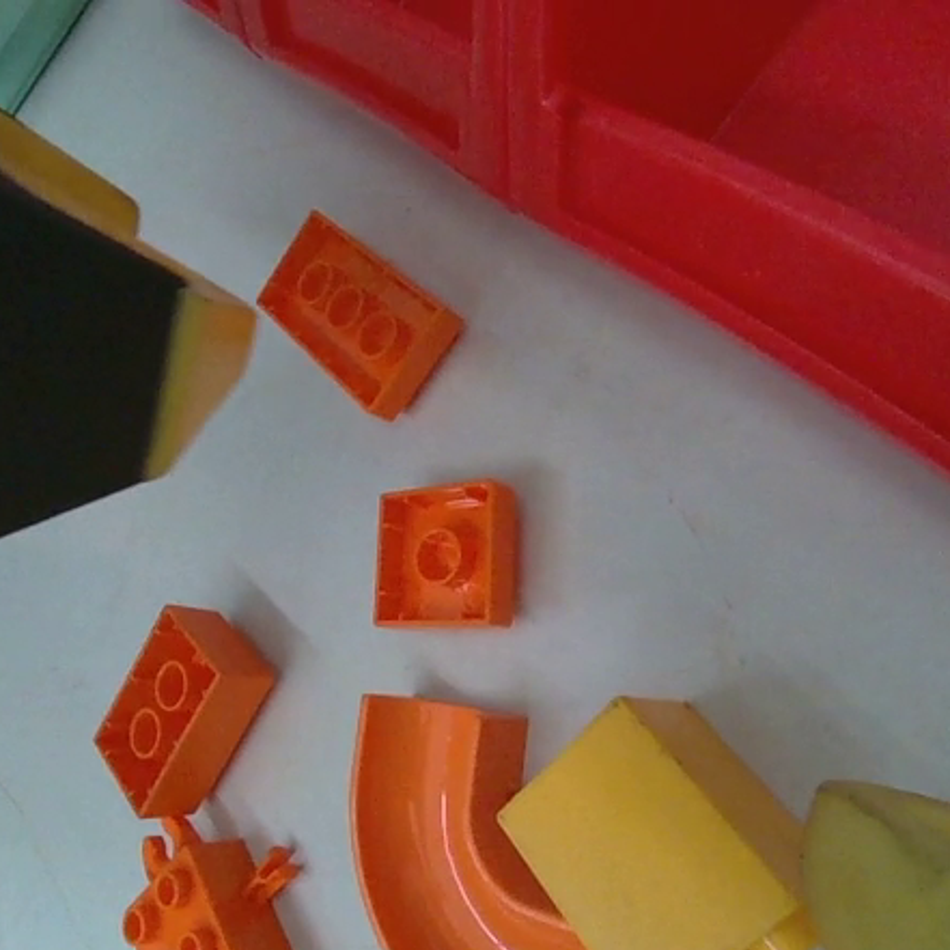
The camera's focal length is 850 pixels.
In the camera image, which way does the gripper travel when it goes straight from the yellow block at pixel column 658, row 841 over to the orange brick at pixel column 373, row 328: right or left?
left
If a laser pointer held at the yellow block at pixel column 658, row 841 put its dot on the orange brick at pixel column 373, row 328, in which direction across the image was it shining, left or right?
left
